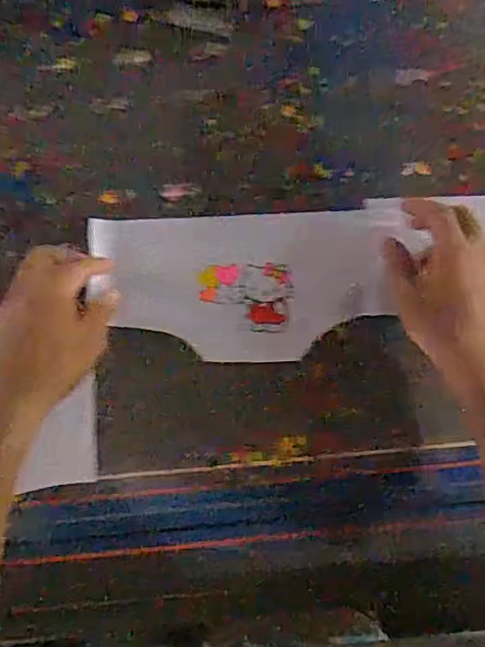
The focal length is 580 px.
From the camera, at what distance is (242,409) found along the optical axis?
0.509 metres

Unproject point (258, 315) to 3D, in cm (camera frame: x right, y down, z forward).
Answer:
(1.5, -0.7, 52.5)

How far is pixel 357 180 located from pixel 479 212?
0.389 feet

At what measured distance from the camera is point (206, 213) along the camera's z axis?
55.6 centimetres

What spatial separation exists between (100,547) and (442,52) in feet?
1.814

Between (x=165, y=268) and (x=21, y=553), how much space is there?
0.873 ft

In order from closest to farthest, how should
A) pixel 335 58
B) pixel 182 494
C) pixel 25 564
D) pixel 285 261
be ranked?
pixel 25 564
pixel 182 494
pixel 285 261
pixel 335 58

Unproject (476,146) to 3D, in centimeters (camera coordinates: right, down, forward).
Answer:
(22.8, -17.3, 57.0)

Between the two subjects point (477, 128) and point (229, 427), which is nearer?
point (229, 427)

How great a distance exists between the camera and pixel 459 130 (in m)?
0.572

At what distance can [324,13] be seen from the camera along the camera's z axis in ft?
1.969

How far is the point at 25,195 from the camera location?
0.563m

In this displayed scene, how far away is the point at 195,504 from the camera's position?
1.581 feet

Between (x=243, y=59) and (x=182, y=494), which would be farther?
(x=243, y=59)

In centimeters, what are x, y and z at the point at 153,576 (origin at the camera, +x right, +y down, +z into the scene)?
(-7.0, 19.8, 45.8)

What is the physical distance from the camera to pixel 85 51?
0.610 m

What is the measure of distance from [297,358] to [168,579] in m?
0.209

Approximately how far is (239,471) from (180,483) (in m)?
0.051

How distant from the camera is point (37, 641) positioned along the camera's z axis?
0.401 meters

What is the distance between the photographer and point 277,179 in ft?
1.838

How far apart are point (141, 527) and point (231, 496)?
0.078 metres

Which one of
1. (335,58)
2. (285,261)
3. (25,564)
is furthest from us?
(335,58)
